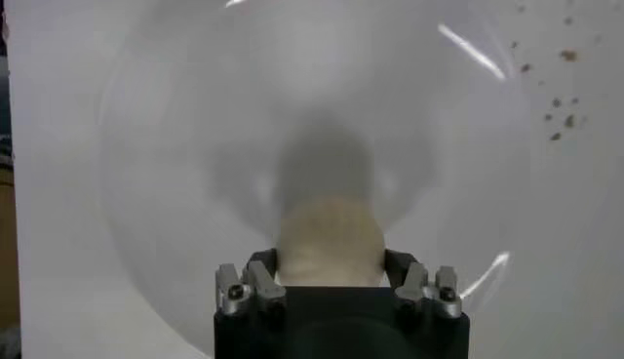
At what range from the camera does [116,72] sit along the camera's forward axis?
0.239 metres

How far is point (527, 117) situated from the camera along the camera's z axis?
0.273m

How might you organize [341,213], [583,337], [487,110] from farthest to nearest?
[583,337]
[487,110]
[341,213]

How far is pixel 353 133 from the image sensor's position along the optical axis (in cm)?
25.6

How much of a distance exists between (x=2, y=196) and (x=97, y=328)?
0.847 m

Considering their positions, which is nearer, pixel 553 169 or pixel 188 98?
pixel 188 98

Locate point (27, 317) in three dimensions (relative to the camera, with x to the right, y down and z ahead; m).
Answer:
(-0.213, 0.101, 0.235)

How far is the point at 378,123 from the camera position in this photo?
10.12 inches

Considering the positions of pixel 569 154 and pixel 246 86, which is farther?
pixel 569 154

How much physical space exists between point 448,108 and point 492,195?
0.268 feet

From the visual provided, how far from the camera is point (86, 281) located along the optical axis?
0.785ft

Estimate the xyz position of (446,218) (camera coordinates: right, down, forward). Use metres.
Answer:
(0.108, 0.031, 0.264)

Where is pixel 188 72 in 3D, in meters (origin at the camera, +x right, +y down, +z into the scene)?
(-0.094, -0.080, 0.235)

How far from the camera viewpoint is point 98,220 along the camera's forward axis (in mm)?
240

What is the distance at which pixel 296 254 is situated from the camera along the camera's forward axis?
8.68 inches

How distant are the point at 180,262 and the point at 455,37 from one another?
27.5 centimetres

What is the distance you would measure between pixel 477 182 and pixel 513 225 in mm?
49

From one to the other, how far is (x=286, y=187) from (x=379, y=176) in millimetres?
76

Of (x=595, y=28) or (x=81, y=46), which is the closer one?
(x=81, y=46)

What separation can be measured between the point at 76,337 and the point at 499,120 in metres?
0.372

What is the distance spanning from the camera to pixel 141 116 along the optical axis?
0.229 m

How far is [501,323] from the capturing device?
273 mm

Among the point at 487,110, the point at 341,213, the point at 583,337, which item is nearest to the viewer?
the point at 341,213
